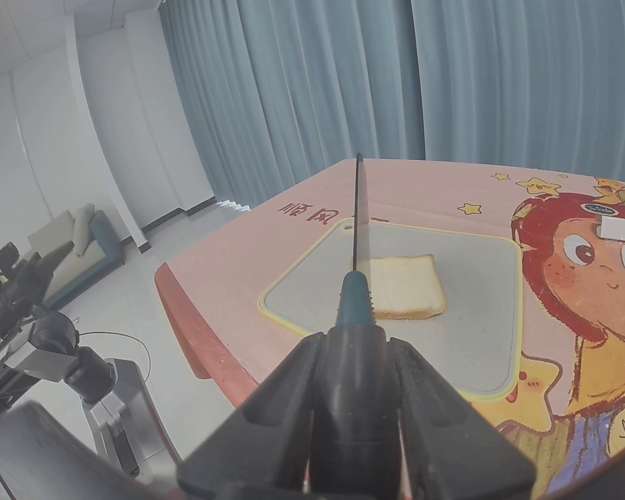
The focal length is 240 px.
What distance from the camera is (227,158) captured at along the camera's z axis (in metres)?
2.447

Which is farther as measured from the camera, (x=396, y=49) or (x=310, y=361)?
(x=396, y=49)

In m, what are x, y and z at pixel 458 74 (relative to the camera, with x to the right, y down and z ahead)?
(0.550, -0.686, 0.651)

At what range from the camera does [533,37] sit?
371 mm

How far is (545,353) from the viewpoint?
0.120 meters

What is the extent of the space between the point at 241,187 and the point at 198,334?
8.223 feet

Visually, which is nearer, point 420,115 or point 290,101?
point 420,115

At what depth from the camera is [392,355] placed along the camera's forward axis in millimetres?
80

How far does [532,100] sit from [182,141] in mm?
3585

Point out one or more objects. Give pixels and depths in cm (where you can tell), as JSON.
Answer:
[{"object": "bread", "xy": [406, 287], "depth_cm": 21.3}, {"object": "knife", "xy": [359, 221]}]

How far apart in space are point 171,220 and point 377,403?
3.911 m

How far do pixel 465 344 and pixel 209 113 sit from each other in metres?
2.814

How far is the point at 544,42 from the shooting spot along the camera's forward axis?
358 millimetres

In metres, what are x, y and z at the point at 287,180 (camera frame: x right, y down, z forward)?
(-0.214, -0.559, 1.884)

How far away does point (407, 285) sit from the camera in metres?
0.214

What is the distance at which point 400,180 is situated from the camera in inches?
17.74

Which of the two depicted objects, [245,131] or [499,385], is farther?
[245,131]

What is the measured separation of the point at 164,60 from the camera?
7.474ft
